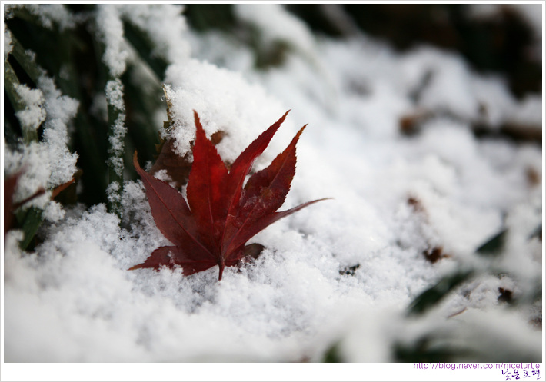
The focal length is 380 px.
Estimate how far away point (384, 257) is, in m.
0.131
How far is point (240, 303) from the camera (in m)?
0.107
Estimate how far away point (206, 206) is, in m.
0.105
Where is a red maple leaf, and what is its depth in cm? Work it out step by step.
Location: (218, 204)
Edges: (131, 269), (304, 127)
Apparent size = √((304 - 131)² + (269 - 127)²) = 224 px
True size ≈ 6.3 cm
Distance from the camera = focal length · true size / apparent size = 380 · 6.3 / 224 = 10.7 cm
